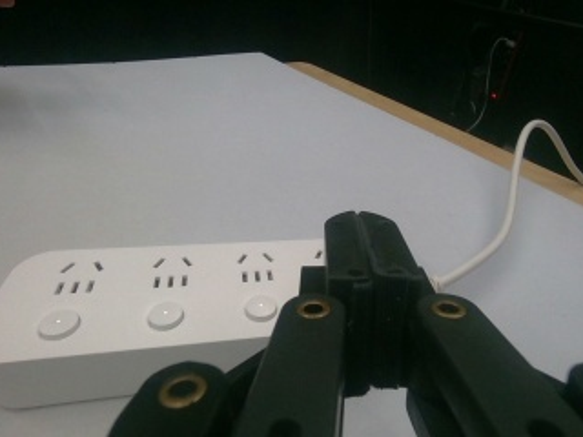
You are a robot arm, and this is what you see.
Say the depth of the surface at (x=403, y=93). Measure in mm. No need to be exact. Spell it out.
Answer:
One thousand eight hundred four millimetres
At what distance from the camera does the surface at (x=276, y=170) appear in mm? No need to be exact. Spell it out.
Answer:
Three hundred sixty-six millimetres
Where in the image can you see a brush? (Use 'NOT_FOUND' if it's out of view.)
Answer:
NOT_FOUND
